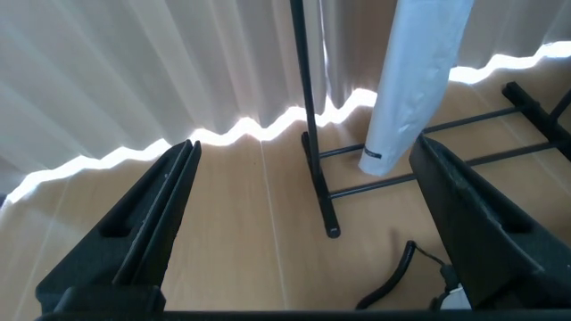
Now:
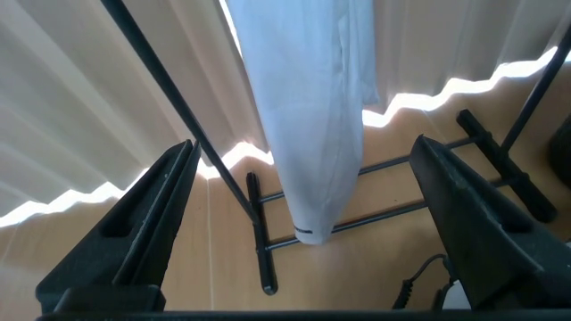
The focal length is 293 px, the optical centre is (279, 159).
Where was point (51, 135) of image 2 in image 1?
[123, 83]
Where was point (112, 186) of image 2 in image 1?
[165, 143]
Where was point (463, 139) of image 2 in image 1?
[509, 108]
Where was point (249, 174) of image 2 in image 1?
[304, 133]
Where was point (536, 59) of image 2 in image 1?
out of view
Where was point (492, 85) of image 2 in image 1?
[534, 62]
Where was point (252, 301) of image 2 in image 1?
[317, 243]
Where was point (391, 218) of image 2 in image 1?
hidden
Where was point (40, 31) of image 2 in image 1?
out of view
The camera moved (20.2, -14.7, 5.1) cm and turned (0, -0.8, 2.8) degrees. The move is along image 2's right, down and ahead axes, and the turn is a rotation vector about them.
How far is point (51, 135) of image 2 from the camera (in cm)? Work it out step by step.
Same point in image 1: (123, 83)
Lens distortion: small
Without the rotation = (123, 83) rotated by (0, 0.8, -2.8) degrees = (125, 91)
Shift in x = 125 - 51 = 74 px
Pixels from centre = 125 - 279 = -154 px
Depth = (focal length × move right - pixels from centre × move ahead) / shift = (293 × 20.2 - (-154) × 5.1) / 74 = (5918.6 - (-785.4)) / 74 = 6704 / 74 = 90.6 cm
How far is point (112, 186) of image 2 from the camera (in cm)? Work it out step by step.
Same point in image 1: (165, 143)
Lens distortion: small
Without the rotation = (165, 143) rotated by (0, 0.8, -2.8) degrees = (169, 149)
Shift in x = 169 - 112 = 57 px
Pixels from centre = 169 - 279 = -110 px
Depth = (focal length × move right - pixels from centre × move ahead) / shift = (293 × 20.2 - (-110) × 5.1) / 57 = (5918.6 - (-561)) / 57 = 6479.6 / 57 = 113.7 cm
